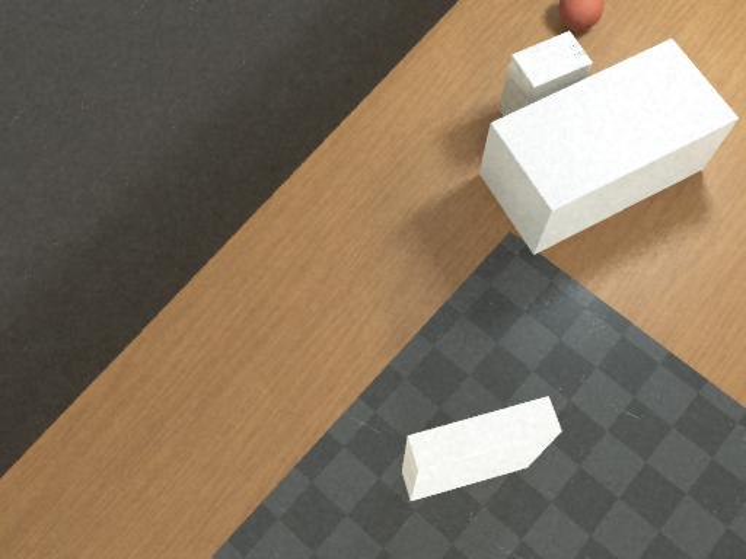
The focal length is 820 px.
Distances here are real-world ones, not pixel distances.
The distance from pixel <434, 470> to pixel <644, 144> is 36.5 centimetres.
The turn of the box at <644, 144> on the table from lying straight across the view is 28°.
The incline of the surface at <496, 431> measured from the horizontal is 0°.
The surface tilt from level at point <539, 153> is 0°.
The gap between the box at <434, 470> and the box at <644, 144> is 18.4 centimetres.
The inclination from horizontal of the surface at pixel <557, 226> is 90°.
